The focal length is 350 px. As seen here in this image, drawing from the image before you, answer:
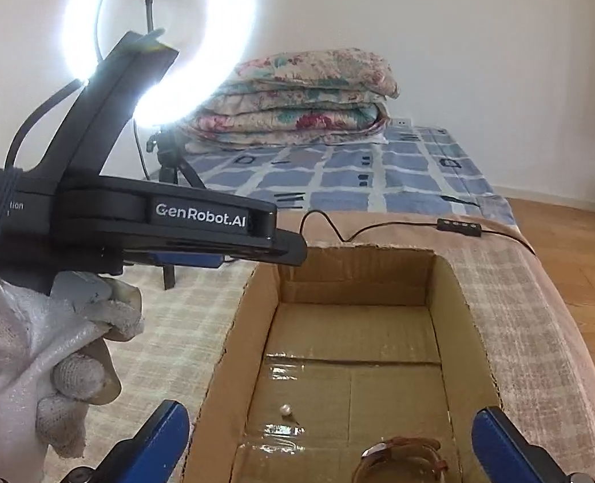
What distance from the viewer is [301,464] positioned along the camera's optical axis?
198 mm

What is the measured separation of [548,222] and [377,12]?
1.165 meters

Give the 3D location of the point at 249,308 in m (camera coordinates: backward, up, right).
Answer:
(-0.282, -0.054, -0.040)

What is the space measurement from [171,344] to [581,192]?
1.896 m

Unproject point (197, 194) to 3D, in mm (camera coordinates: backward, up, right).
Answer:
(-125, 18, -37)

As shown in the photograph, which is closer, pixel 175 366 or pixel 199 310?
pixel 175 366

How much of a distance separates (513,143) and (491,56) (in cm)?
42.3

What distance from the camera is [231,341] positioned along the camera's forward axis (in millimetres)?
240

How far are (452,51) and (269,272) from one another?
4.734 feet

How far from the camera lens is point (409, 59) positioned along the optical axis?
133.2 centimetres

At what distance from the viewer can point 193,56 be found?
13.31 inches

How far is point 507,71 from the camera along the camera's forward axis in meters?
1.229

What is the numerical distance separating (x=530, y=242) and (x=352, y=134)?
760mm

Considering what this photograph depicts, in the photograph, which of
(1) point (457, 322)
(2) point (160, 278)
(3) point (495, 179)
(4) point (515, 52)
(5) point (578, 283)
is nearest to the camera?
(1) point (457, 322)

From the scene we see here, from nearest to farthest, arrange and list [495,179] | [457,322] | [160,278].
[457,322]
[160,278]
[495,179]

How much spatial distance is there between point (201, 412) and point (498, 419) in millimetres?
160

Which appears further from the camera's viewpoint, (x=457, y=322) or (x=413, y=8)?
(x=413, y=8)

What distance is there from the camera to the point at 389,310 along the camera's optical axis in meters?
0.333

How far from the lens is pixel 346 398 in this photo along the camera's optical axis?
0.811 ft

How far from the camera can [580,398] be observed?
19.4 cm

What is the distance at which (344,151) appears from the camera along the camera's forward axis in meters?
1.029

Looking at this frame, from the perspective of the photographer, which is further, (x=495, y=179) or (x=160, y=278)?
(x=495, y=179)

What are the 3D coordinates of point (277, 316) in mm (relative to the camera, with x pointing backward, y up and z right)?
(-338, -73, -20)
